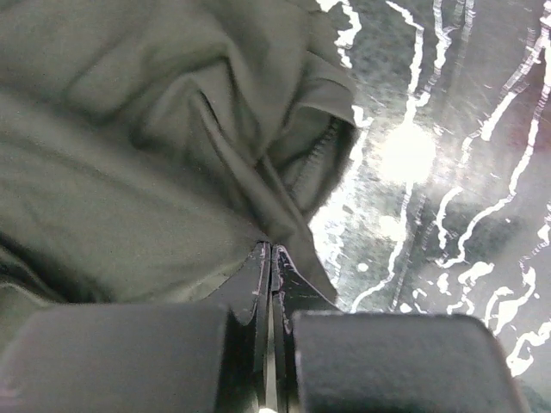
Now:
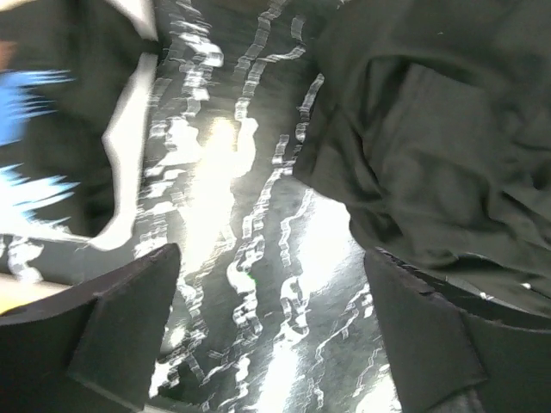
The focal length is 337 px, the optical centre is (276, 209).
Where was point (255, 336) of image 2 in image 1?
out of view
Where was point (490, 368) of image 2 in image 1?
on the gripper
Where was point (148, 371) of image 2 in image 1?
on the gripper
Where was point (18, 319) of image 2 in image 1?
on the gripper
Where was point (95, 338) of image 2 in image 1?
on the gripper
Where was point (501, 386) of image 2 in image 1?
on the gripper
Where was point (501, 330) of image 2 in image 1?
on the gripper
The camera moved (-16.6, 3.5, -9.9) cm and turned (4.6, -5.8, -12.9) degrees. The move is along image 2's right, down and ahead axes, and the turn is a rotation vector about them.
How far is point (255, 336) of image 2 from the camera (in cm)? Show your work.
In image 1: out of view, so can't triangulate
Depth by eye: about 34.8 cm
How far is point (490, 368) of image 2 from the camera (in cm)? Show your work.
In image 1: it moves with the camera, so can't triangulate
Depth by eye: about 6.4 cm
